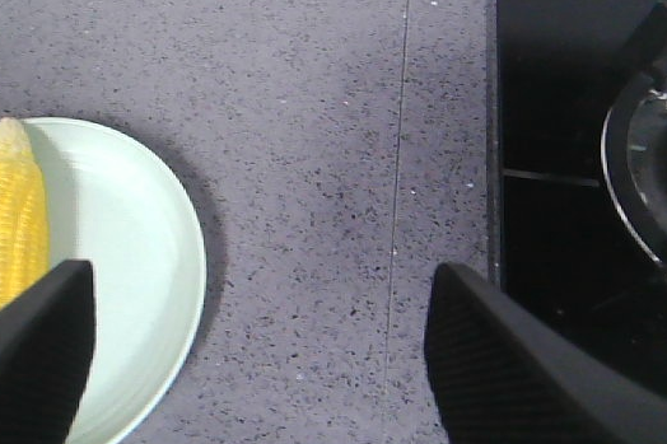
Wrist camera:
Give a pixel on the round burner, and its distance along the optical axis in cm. 643,172, 36.6 cm
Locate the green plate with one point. 134,248
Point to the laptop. No laptop visible
